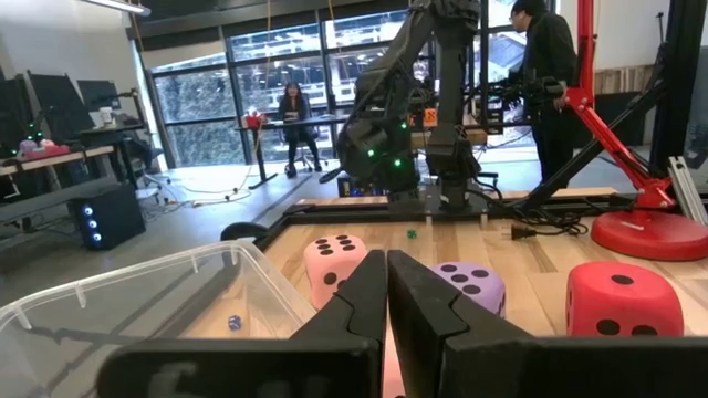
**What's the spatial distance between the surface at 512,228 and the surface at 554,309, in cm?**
21.0 centimetres

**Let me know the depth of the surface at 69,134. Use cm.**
349.5 centimetres

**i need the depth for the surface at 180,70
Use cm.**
510.3 centimetres

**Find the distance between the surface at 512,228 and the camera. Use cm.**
61.7 centimetres

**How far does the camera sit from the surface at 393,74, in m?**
0.529 metres

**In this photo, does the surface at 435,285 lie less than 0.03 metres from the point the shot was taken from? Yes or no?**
No

